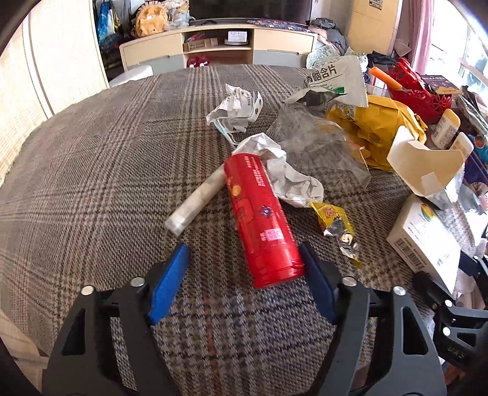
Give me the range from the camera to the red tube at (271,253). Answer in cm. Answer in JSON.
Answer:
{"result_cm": 9.2}
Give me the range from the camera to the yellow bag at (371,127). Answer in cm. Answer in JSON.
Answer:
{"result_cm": 13.8}
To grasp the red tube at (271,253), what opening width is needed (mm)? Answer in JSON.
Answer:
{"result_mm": 28}
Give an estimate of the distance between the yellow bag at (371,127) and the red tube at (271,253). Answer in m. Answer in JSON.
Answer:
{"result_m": 0.149}
